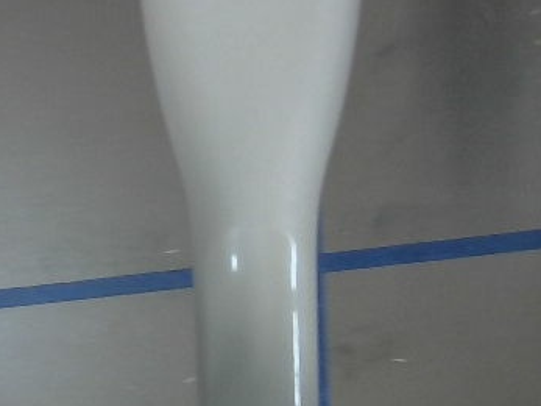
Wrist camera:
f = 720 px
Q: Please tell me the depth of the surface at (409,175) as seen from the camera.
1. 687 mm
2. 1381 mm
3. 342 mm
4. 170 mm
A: 3. 342 mm
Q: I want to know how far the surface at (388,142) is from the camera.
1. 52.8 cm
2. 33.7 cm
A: 2. 33.7 cm
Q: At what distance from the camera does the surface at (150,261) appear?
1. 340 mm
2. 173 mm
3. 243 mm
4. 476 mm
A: 1. 340 mm
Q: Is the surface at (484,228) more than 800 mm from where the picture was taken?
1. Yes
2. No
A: 2. No
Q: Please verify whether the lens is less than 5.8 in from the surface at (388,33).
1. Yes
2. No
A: 2. No
